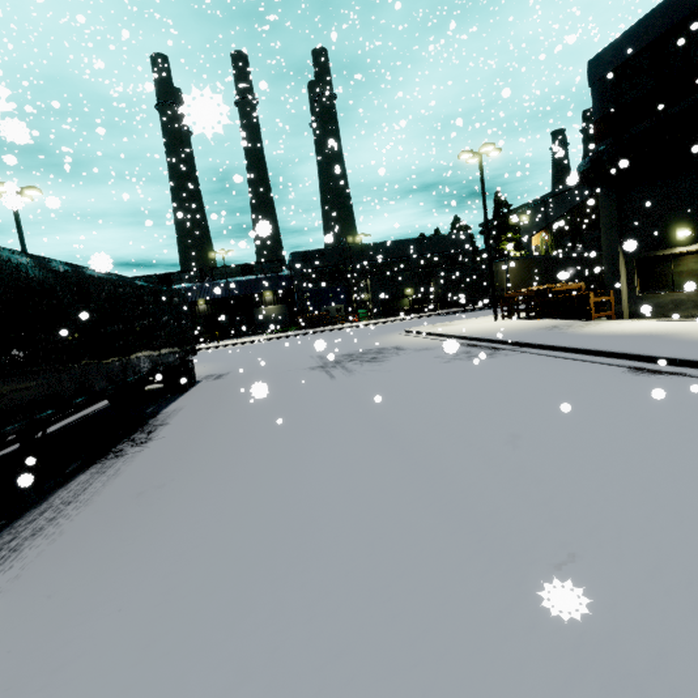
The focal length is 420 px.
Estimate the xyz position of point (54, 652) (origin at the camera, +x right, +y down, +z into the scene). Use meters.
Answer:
(-2.31, 2.39, 3.25)

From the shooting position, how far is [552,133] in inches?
2988

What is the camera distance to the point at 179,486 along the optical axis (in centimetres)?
634

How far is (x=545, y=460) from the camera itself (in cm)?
551

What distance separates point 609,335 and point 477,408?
811cm

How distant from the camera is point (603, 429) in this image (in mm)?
6324

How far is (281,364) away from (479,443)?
15.2 meters

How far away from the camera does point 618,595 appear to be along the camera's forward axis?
3.05 m

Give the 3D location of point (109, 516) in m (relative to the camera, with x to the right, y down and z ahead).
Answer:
(-3.25, 2.28, 5.63)

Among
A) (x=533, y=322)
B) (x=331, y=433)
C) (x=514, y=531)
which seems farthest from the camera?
(x=533, y=322)

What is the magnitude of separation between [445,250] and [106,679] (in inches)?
2346

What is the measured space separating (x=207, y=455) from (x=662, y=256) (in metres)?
17.9

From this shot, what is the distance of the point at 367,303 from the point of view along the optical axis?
5189 cm

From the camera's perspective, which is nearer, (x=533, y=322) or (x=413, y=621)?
(x=413, y=621)

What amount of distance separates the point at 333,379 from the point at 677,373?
9094 mm

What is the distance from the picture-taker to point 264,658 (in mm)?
2924

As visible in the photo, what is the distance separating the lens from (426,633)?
295cm

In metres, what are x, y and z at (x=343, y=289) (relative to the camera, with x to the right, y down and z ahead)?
(-0.80, -7.93, 56.21)

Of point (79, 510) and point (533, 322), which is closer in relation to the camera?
point (79, 510)

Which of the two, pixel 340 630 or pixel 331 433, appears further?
pixel 331 433

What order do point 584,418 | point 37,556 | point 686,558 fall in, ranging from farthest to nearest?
point 584,418 → point 37,556 → point 686,558

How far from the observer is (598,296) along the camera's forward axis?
65.5 ft

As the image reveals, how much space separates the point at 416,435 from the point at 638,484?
3297mm
